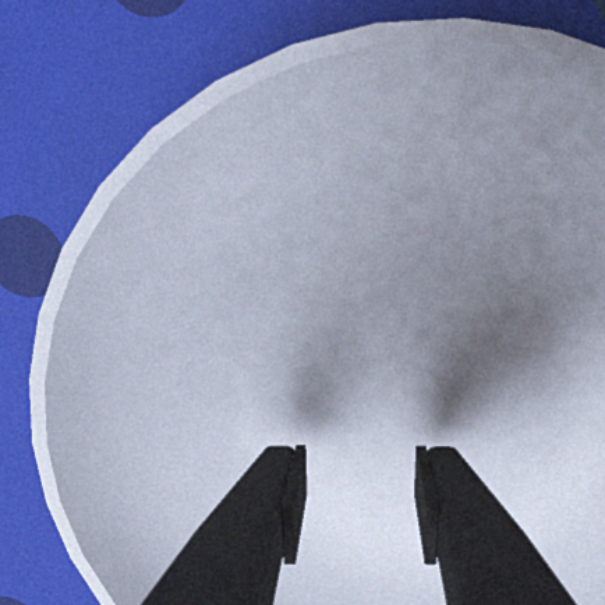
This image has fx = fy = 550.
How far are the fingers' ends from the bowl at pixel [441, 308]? 42 mm
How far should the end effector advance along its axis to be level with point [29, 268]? 25 mm
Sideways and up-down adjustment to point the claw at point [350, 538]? 3 mm to the left, then 31 mm down
